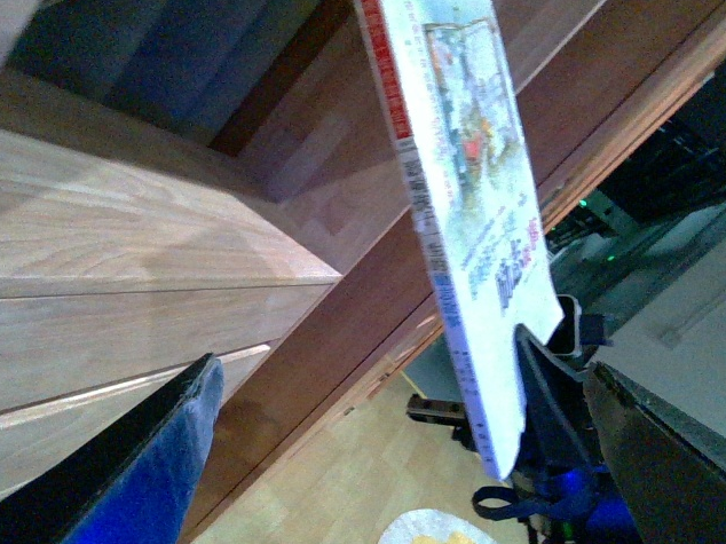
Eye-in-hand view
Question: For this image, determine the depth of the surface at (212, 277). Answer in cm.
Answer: Roughly 43.9 centimeters.

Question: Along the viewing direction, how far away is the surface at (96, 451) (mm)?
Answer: Estimated at 69 millimeters.

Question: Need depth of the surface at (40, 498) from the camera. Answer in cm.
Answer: Roughly 6.0 centimeters from the viewpoint.

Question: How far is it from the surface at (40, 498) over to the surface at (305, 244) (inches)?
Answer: It comes to 24.5 inches.

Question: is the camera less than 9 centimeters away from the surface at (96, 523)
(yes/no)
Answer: yes

